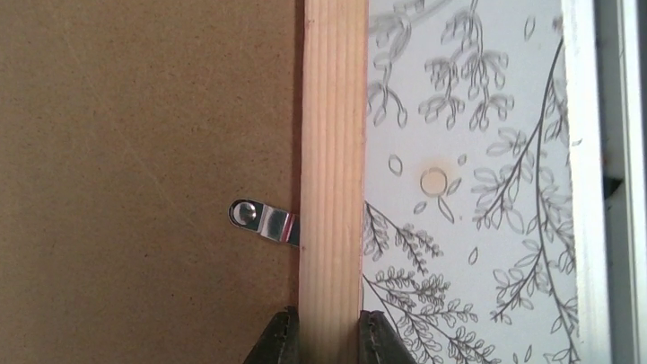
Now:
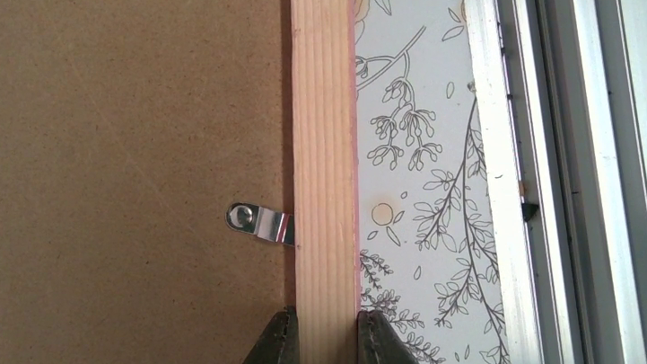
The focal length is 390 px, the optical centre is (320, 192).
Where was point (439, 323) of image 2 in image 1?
[496, 317]
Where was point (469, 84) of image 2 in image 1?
[556, 20]
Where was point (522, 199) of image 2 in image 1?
[603, 173]
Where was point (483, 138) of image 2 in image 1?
[567, 91]
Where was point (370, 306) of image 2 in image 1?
[412, 293]
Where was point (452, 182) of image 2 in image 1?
[524, 145]
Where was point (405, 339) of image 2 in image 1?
[453, 334]
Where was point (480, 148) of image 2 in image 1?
[563, 104]
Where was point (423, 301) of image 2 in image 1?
[478, 290]
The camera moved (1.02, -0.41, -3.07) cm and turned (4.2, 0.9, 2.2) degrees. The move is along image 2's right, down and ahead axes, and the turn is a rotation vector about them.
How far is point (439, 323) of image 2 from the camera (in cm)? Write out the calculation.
In image 1: (496, 317)
Lens distortion: small
Without the rotation = (496, 317) rotated by (-4.2, -0.9, -2.2) degrees = (498, 341)
Disparity in x = 498 − 439 = 59 px
Pixels from centre = 498 − 320 = 178 px
Depth = (focal length × move right − pixels from centre × move ahead) / disparity = (390 × 1.02 − 178 × (-3.07)) / 59 = (397.8 − (-546.46)) / 59 = 944.26 / 59 = 16.0 cm
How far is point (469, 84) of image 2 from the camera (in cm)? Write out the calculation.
In image 1: (556, 20)
Lens distortion: small
Without the rotation = (556, 20) rotated by (-4.2, -0.9, -2.2) degrees = (535, 46)
Disparity in x = 535 − 469 = 66 px
Pixels from centre = 535 − 320 = 215 px
Depth = (focal length × move right − pixels from centre × move ahead) / disparity = (390 × 1.02 − 215 × (-3.07)) / 66 = (397.8 − (-660.05)) / 66 = 1057.85 / 66 = 16.0 cm
